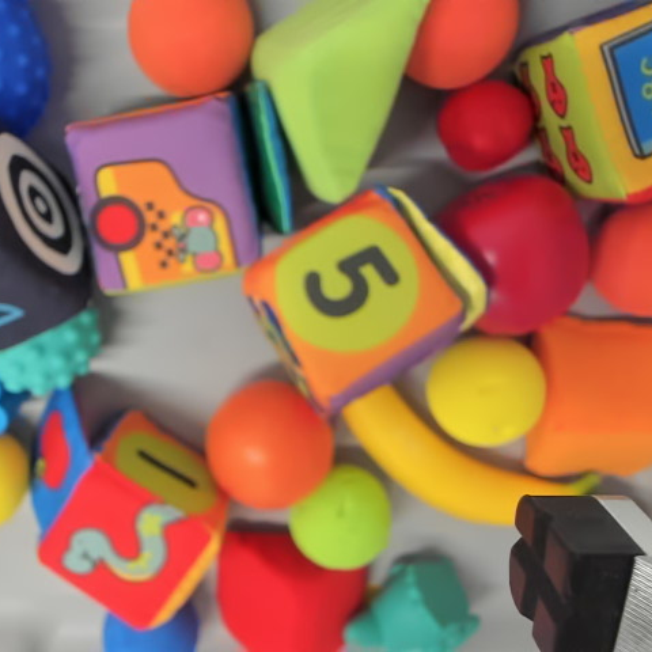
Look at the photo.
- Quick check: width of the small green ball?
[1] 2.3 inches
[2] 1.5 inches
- [1] 2.3 inches
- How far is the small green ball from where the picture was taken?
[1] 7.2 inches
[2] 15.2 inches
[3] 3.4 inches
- [2] 15.2 inches
